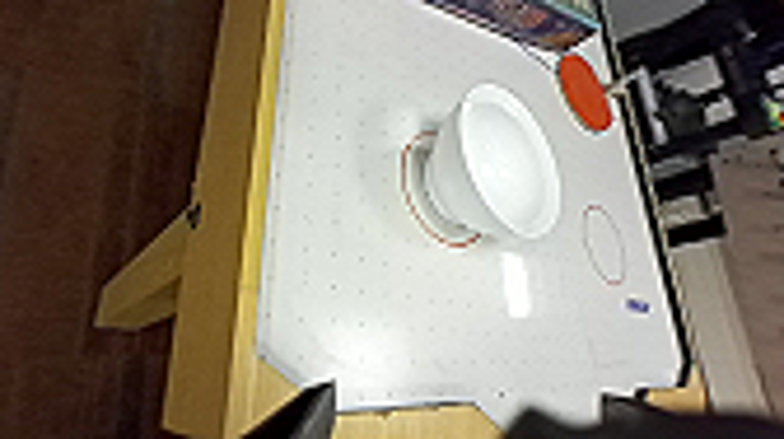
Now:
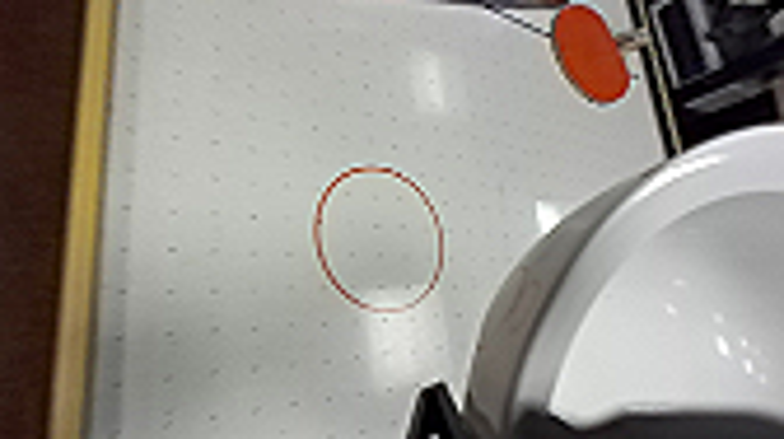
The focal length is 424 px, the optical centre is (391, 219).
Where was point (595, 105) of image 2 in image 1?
[588, 132]
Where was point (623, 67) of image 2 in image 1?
[606, 108]
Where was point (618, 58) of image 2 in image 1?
[602, 101]
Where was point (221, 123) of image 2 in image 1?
[341, 73]
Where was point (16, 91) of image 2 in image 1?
[41, 67]
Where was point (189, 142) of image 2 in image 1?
[320, 80]
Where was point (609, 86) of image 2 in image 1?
[597, 120]
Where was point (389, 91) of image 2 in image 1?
[450, 82]
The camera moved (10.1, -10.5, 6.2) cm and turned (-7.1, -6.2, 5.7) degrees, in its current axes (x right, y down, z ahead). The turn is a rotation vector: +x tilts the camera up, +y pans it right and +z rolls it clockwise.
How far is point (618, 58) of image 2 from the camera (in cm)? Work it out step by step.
Match in image 1: (602, 101)
Lens distortion: small
With the camera's turn undone = (602, 101) rotated by (7.1, 6.2, -5.7) degrees = (658, 7)
Disparity in y = 7 - 58 = -51 px
Pixels from centre = 7 - 219 = -212 px
Depth = (focal length * move down - pixels from centre * move ahead) / disparity = (424 * (-10.5) - (-212) * 6.2) / (-51) = (-4452 - (-1314.4)) / (-51) = -3137.6 / (-51) = 61.5 cm
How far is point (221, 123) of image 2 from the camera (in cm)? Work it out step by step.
Match in image 1: (341, 73)
Lens distortion: small
With the camera's turn undone = (341, 73) rotated by (7.1, 6.2, -5.7) degrees = (368, 17)
Disparity in x = 368 - 221 = 147 px
Pixels from centre = 368 - 391 = -23 px
Depth = (focal length * move right - pixels from centre * move ahead) / disparity = (424 * 10.1 - (-23) * 6.2) / 147 = (4282.4 - (-142.6)) / 147 = 4425 / 147 = 30.1 cm
